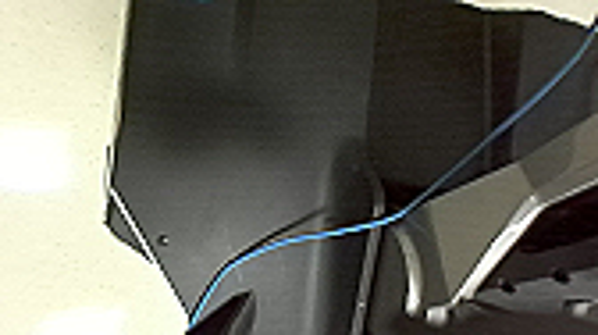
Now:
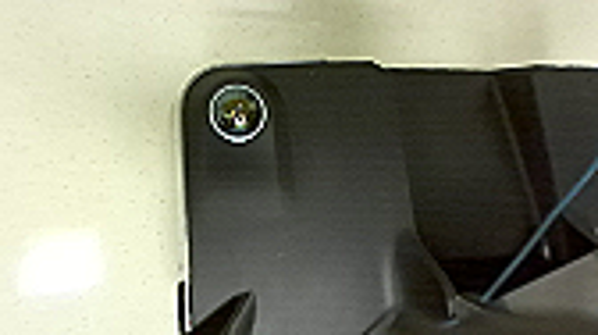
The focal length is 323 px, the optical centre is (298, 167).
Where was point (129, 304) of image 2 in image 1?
[66, 178]
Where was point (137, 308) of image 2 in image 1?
[74, 183]
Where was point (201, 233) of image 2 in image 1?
[130, 85]
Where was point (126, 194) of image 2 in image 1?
[76, 63]
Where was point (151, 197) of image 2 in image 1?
[103, 73]
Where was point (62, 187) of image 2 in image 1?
[3, 38]
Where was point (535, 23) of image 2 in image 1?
out of view
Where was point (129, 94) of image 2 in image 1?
out of view
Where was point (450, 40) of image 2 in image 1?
out of view
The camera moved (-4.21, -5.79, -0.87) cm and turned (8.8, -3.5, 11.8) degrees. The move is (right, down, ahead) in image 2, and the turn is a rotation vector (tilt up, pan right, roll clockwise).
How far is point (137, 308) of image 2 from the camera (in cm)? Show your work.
Match in image 1: (74, 183)
Lens distortion: small
Corrected for the turn = (74, 183) rotated by (-8.8, 3.5, -11.8) degrees = (109, 275)
Disparity in y = 275 - 308 = -33 px
Pixels from centre = 275 - 167 = 108 px
Depth = (focal length * move down - pixels from centre * move ahead) / disparity = (323 * (-5.79) - 108 * (-0.87)) / (-33) = (-1870.17 - (-93.96)) / (-33) = -1776.21 / (-33) = 53.8 cm
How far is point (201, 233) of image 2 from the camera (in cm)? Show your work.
Match in image 1: (130, 85)
Lens distortion: small
Corrected for the turn = (130, 85) rotated by (-8.8, 3.5, -11.8) degrees = (150, 170)
Disparity in y = 170 - 233 = -63 px
Pixels from centre = 170 - 167 = 3 px
Depth = (focal length * move down - pixels from centre * move ahead) / disparity = (323 * (-5.79) - 3 * (-0.87)) / (-63) = (-1870.17 - (-2.61)) / (-63) = -1867.56 / (-63) = 29.6 cm
